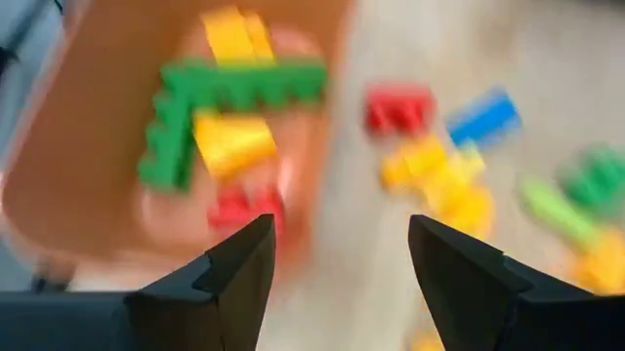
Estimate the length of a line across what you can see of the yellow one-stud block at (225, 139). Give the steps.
Real size ≈ 6.3 cm
Edge pixels: (199, 150), (266, 124)
Size in pixels = √((266 - 199)² + (150 - 124)²) = 72 px
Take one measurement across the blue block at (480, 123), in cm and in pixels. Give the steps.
Real size ≈ 6.6 cm
Edge pixels: (452, 140), (512, 104)
Size in pixels = √((512 - 452)² + (140 - 104)²) = 70 px
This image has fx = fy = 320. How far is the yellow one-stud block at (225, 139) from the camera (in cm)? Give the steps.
Depth = focal length · real size / size in pixels = 320 · 6.3 / 72 = 28.0 cm
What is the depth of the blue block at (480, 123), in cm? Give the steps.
Depth = focal length · real size / size in pixels = 320 · 6.6 / 70 = 30.2 cm
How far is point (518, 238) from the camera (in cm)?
30.4
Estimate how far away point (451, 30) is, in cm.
35.8
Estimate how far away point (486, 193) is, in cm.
31.4
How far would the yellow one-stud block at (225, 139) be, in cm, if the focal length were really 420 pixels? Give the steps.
Depth = focal length · real size / size in pixels = 420 · 6.3 / 72 = 36.8 cm
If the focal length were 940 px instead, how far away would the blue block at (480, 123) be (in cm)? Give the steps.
Depth = focal length · real size / size in pixels = 940 · 6.6 / 70 = 88.6 cm
